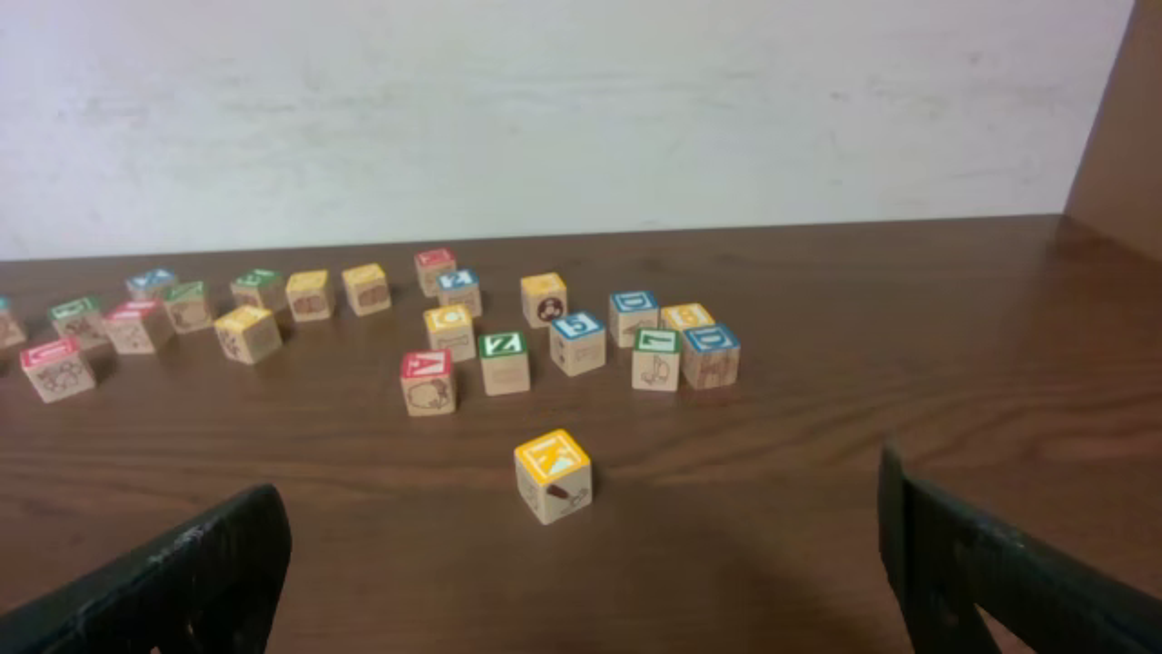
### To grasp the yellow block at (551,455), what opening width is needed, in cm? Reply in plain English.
A gripper closing on the yellow block at (551,455) needs an opening of about 2.9 centimetres.

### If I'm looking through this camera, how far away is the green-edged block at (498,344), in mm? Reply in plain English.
The green-edged block at (498,344) lies at roughly 390 millimetres from the camera.

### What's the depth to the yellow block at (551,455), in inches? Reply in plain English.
The camera is separated from the yellow block at (551,455) by 11.9 inches.

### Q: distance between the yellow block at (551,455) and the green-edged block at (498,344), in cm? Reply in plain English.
A straight line from the yellow block at (551,455) to the green-edged block at (498,344) would be 11.0 centimetres long.

